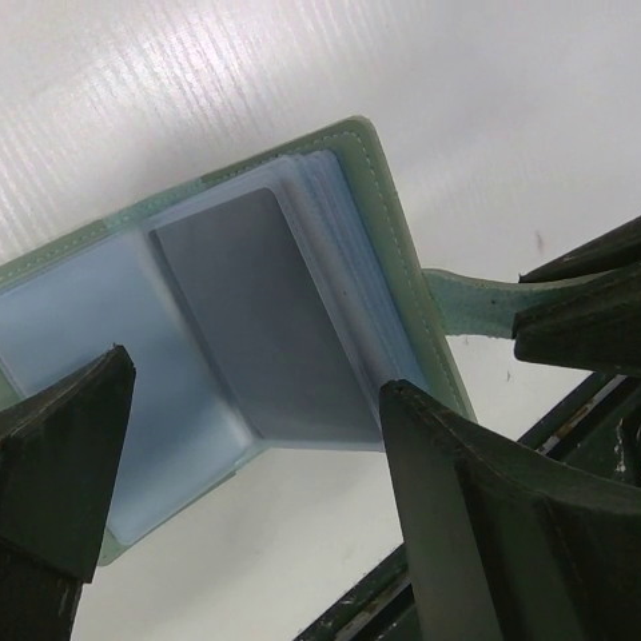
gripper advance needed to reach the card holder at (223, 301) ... 0.032 m
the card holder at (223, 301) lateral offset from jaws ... left 0.010 m
